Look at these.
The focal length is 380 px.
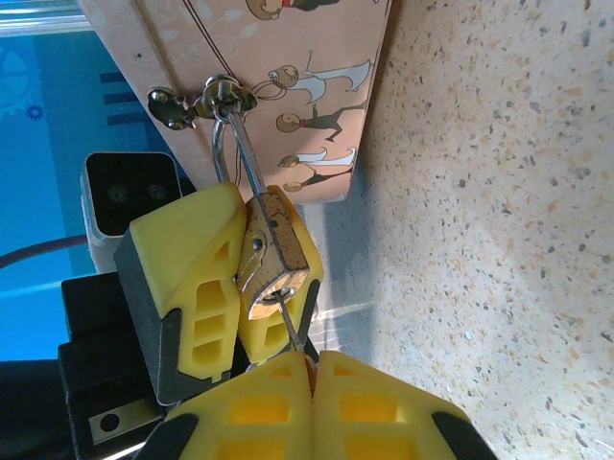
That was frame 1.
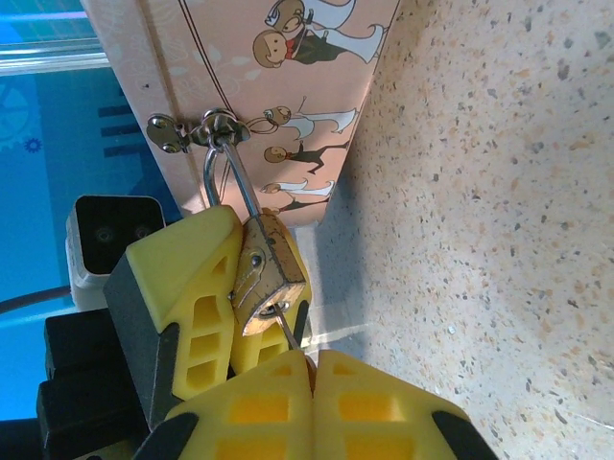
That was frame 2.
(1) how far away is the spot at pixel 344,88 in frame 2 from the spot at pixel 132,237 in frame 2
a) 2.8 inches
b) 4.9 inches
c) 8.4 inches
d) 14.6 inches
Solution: b) 4.9 inches
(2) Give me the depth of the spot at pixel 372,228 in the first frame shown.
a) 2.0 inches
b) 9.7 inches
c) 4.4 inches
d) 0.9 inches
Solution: b) 9.7 inches
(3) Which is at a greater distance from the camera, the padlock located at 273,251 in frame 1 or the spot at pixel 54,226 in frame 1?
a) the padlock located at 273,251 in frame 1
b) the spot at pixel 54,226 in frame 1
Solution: b) the spot at pixel 54,226 in frame 1
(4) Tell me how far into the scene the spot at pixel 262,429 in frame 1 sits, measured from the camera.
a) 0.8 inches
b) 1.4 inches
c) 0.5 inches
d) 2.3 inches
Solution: d) 2.3 inches
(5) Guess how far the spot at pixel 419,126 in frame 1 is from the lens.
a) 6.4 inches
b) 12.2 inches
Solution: a) 6.4 inches
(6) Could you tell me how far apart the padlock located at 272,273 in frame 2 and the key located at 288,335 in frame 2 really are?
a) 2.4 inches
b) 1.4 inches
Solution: b) 1.4 inches
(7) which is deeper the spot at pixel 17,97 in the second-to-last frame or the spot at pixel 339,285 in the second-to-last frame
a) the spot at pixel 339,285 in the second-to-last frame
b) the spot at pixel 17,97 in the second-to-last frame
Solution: b) the spot at pixel 17,97 in the second-to-last frame
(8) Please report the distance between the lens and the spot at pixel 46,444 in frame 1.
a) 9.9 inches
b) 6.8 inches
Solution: b) 6.8 inches
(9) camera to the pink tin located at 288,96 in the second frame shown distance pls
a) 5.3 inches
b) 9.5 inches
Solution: a) 5.3 inches
